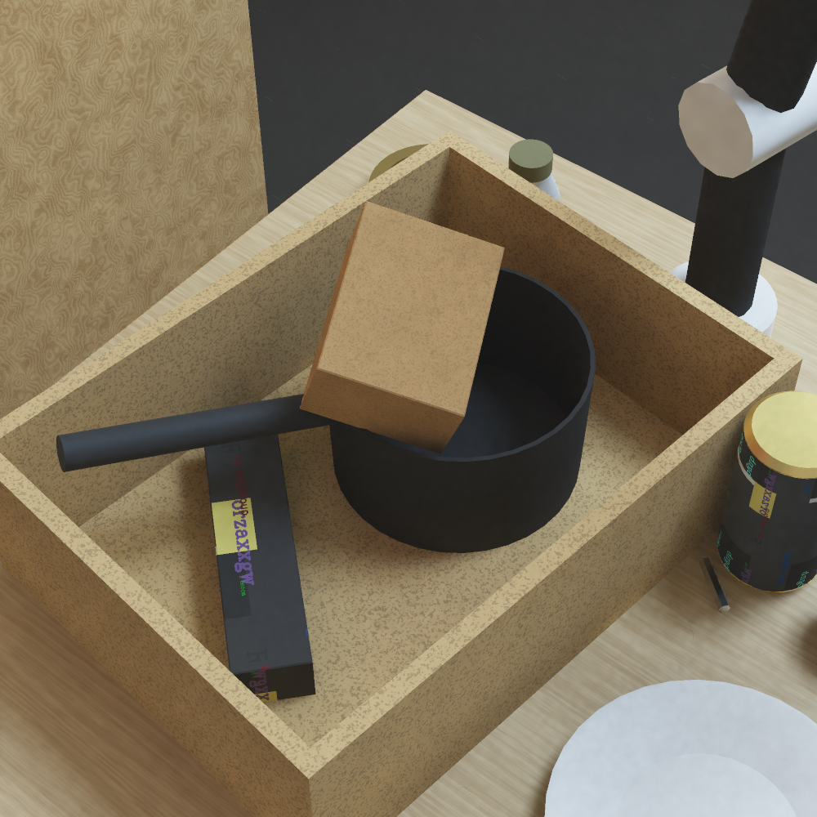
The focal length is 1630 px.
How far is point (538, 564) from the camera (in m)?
0.887
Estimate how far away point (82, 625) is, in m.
0.968
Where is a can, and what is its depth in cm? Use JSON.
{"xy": [774, 496], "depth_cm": 94.7}
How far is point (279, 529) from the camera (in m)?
1.004
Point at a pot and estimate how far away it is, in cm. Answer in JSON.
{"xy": [417, 488], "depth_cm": 98.9}
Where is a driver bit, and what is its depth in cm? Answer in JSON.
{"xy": [714, 585], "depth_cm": 101.4}
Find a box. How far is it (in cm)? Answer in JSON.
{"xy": [259, 569], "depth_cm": 98.4}
